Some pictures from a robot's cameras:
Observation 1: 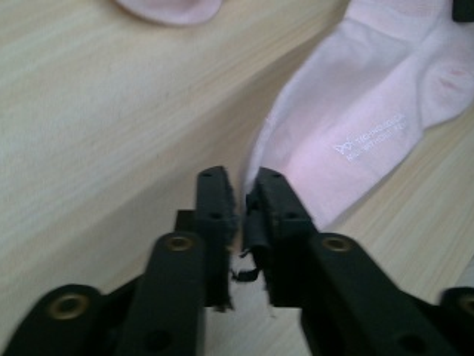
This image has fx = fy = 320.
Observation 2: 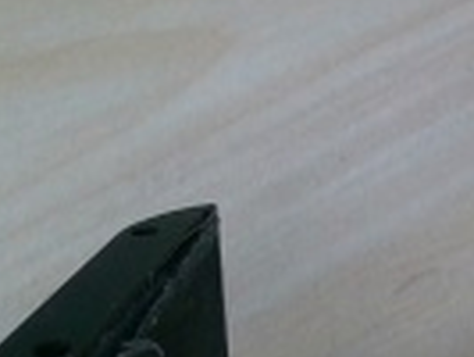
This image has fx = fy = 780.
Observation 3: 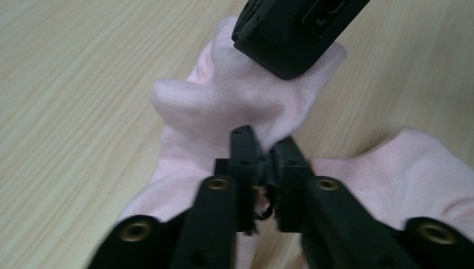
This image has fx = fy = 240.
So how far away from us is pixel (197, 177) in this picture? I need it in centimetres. 13.8 cm
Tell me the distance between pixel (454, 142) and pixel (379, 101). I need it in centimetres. 4.6 cm
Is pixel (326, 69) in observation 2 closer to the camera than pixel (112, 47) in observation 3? yes
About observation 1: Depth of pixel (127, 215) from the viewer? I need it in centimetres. 11.9 cm
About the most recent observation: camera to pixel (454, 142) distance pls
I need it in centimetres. 14.1 cm
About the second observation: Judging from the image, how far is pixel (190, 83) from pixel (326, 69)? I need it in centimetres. 2.5 cm
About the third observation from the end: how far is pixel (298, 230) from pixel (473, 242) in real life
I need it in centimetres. 15.0 cm
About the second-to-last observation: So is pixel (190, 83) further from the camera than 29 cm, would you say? no
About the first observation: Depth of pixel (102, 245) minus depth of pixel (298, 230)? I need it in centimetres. 3.7 cm
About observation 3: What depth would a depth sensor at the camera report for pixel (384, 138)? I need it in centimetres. 14.8 cm
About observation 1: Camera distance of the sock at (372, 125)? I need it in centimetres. 15.6 cm
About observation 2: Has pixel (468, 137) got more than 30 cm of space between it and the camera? no
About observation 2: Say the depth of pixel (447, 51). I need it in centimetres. 15.1 cm
